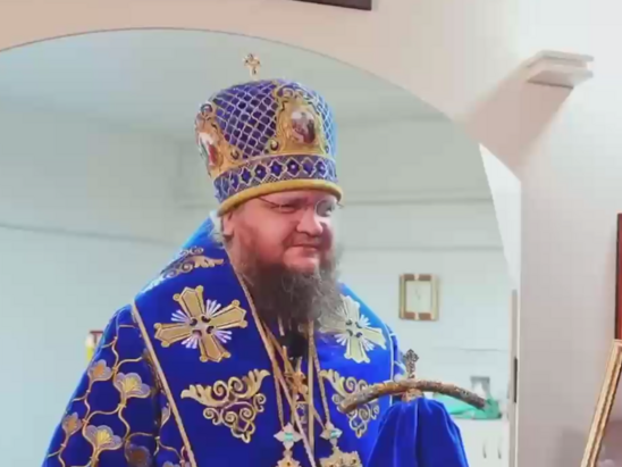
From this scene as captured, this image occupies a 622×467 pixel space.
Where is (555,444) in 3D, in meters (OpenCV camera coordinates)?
(0.46, 0.40, 1.88)

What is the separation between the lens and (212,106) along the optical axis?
4.98 feet

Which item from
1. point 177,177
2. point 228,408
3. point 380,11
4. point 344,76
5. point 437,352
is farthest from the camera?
point 177,177

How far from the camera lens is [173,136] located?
4.23 m

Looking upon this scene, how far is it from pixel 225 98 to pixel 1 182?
2.31 meters

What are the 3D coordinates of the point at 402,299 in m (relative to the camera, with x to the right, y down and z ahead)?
(0.35, 0.25, 3.76)

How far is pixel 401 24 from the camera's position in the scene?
6.06 feet

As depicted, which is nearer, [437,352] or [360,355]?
[360,355]

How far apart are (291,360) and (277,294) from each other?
0.36 ft

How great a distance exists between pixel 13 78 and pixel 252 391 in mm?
2176

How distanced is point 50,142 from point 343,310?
97.7 inches

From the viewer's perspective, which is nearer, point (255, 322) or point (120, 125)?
point (255, 322)

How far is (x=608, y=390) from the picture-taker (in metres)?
1.31

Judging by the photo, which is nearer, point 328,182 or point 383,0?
point 328,182

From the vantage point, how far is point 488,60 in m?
1.90

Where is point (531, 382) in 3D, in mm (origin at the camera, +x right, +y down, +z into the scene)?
(419, 282, 1881)

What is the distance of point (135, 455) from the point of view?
1.40 metres

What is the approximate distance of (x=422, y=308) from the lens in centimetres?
372

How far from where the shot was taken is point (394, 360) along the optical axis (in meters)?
1.57

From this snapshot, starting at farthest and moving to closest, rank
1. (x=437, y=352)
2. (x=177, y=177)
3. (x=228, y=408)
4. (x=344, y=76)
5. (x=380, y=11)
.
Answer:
(x=177, y=177)
(x=437, y=352)
(x=344, y=76)
(x=380, y=11)
(x=228, y=408)

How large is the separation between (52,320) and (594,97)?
2449 mm

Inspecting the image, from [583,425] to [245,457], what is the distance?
798 mm

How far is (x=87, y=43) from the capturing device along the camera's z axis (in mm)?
2785
